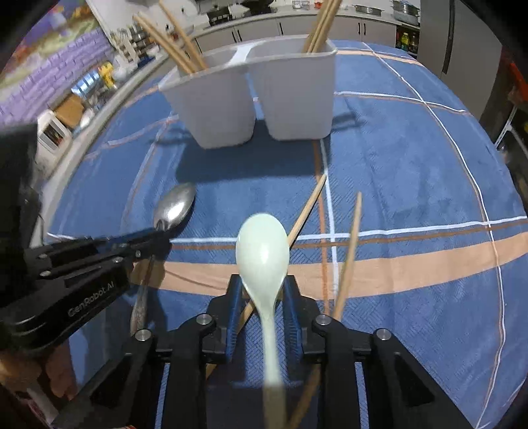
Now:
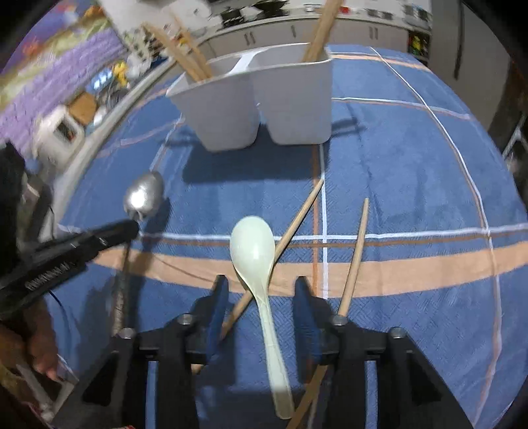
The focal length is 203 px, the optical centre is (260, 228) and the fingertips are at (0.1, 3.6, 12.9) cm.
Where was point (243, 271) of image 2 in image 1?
[250, 275]
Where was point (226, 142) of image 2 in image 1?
[223, 138]
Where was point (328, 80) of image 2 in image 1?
[332, 73]
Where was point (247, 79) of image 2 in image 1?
[245, 71]
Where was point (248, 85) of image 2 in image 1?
[245, 78]
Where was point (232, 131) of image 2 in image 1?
[229, 126]
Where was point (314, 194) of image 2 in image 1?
[317, 191]
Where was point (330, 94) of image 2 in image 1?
[333, 88]
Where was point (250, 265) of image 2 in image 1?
[258, 268]
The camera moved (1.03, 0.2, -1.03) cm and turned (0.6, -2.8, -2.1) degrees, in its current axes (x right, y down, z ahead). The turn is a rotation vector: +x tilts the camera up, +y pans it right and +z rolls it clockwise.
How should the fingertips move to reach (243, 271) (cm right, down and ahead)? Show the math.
In image 1: (250, 275)
Lens distortion: small
Corrected for the turn = (250, 275) rotated by (-0.6, 2.8, 2.1) degrees = (258, 277)
Parallax in x = 258 - 243 = 15 px
Pixels from centre = 258 - 260 = -2 px
Depth = (focal length * move right - pixels from centre * move ahead) / parallax = (203 * 1.03 - (-2) * (-1.03)) / 15 = (209.09 - 2.06) / 15 = 207.03 / 15 = 13.8 cm
Right of the camera = (x - centre x) * depth / focal length = (243 - 260) * 13.8 / 203 = -1.2 cm
Down from the camera = (y - centre y) * depth / focal length = (271 - 228) * 13.8 / 203 = 2.9 cm
From the fingertips = (right, down, depth) - fingertips = (-1.2, 2.9, 13.8) - (0.1, 3.6, 12.9) = (-1.3, -0.7, 0.9) cm
Between the fingers? maybe
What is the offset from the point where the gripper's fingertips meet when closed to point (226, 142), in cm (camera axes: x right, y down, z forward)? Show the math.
In image 1: (223, 138)
Lens distortion: too large to triangulate
Depth by eye: about 20.4 cm
Right of the camera: about -3.7 cm
Down from the camera: about -9.4 cm
From the fingertips = (right, down, depth) - fingertips = (-3.7, -9.4, 20.4) - (0.1, 3.6, 12.9) = (-3.8, -13.0, 7.5) cm
Between the fingers? no
